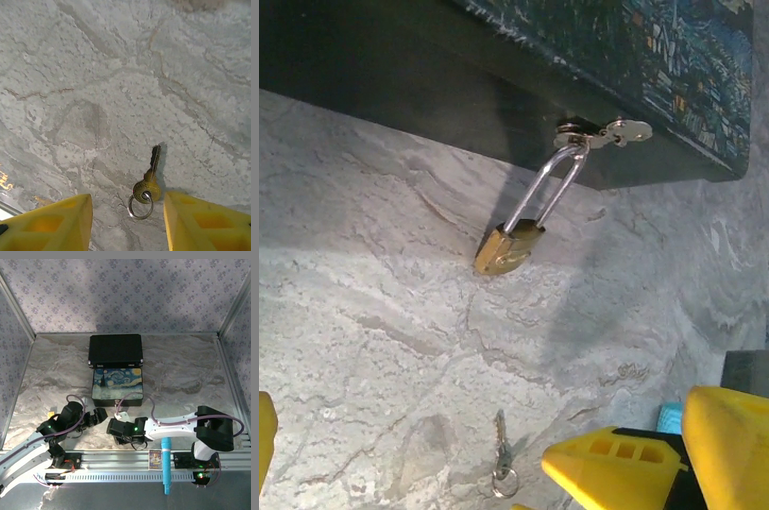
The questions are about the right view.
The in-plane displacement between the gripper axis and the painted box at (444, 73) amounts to 10 millimetres left and 67 millimetres up.
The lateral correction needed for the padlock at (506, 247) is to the right.
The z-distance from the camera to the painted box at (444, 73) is 120 millimetres.
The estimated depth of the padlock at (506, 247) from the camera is 188 millimetres.
